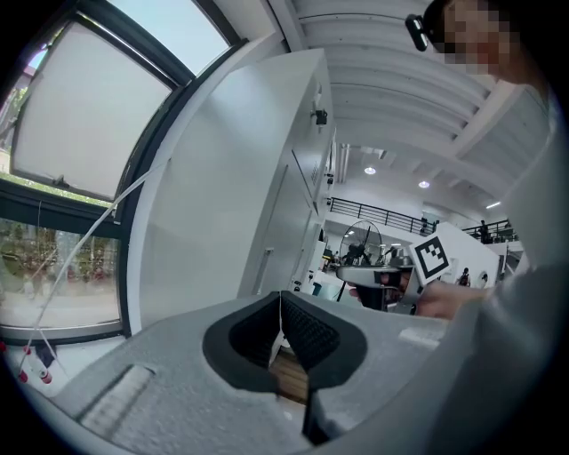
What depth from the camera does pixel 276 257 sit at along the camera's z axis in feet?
0.898

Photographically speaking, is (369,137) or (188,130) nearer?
(188,130)

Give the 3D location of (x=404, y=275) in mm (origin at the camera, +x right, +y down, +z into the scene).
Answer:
(191, 80, 162)

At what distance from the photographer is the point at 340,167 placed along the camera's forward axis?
5408mm

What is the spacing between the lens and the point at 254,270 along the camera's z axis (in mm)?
204

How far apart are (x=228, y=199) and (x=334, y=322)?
0.208m

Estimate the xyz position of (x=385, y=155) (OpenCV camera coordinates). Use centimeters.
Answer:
(403.1, -277.1, 416.1)

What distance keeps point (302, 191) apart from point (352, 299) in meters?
3.335

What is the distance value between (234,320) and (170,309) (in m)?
0.320

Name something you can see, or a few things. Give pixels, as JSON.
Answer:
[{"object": "white ribbed ceiling", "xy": [392, 80]}]

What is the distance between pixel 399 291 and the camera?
0.166 metres

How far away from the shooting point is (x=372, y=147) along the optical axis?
139.2 cm

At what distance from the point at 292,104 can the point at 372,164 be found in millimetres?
6549

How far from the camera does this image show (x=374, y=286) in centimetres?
17.8

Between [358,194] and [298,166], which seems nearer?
[298,166]

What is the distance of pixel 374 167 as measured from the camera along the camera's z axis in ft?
16.378

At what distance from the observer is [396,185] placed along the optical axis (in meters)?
4.764

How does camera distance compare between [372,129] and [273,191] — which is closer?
[273,191]
